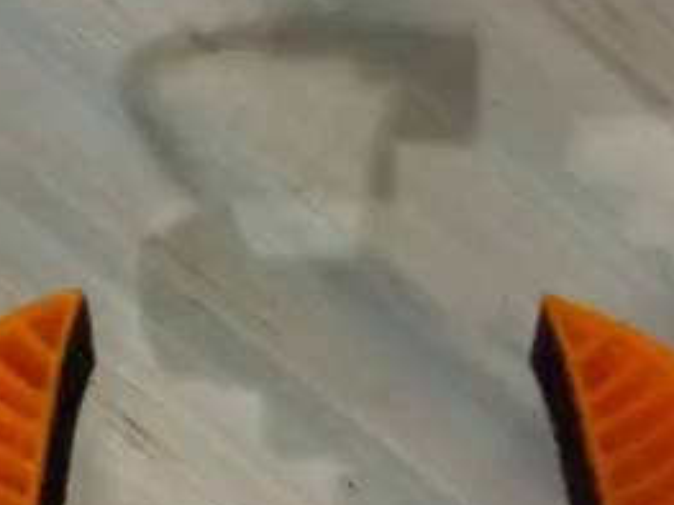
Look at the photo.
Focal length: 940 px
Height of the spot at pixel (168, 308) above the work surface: 0 cm
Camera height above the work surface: 31 cm
